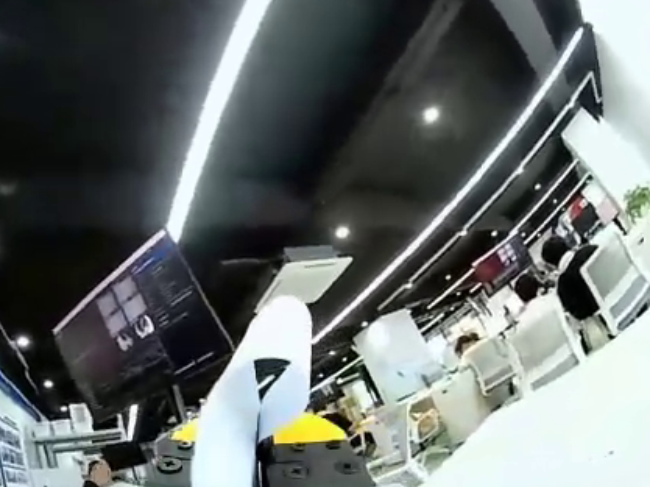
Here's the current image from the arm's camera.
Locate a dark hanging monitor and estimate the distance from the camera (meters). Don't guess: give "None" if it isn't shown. 141,327, 0.74 m
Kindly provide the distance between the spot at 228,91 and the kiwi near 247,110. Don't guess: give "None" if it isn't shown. None
